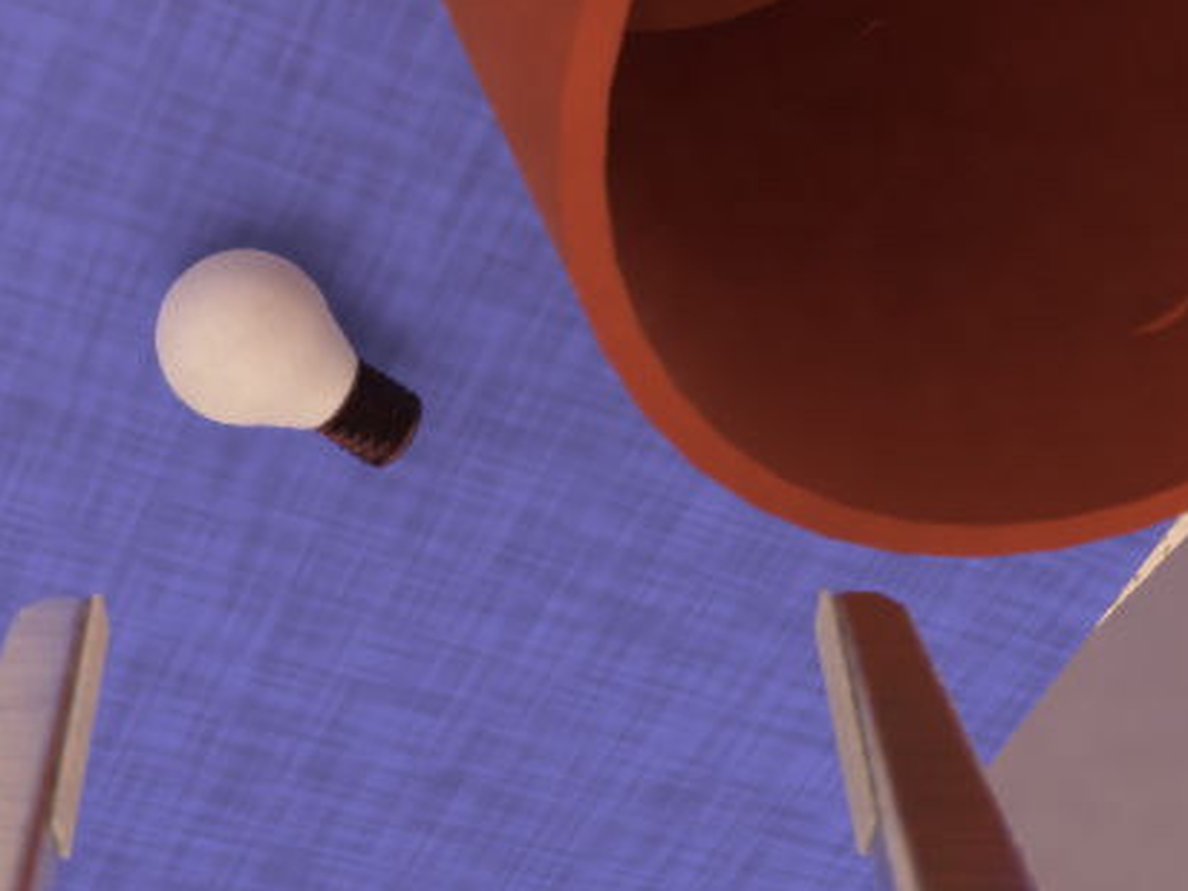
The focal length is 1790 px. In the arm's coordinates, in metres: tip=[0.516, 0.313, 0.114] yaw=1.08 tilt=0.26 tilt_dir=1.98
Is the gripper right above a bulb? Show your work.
Bulb: pixel (278, 358)
Where the gripper would land: (326, 91)
Gap right in the picture ≈ -0.010 m
Gap up in the picture ≈ -0.027 m
Picture right, in the arm's axes = (cos(yaw), sin(yaw)) = (cos(1.08), sin(1.08)) = (0.471, 0.882)
Picture up, in the arm's axes = (-sin(yaw), cos(yaw)) = (-0.882, 0.471)
Move = gap right * picture right + gap up * picture up = -0.010 * (0.471, 0.882) + (-0.027) * (-0.882, 0.471) = (0.019, -0.022) m
Goal = tip + move = (0.516, 0.313) + (0.019, -0.022) = (0.535, 0.291) m
Distance to move = sqrt(0.019^2 + (-0.022)^2) = 0.029 m
Lined up (within 0.02 m)? 0.029 >= 0.02, so no
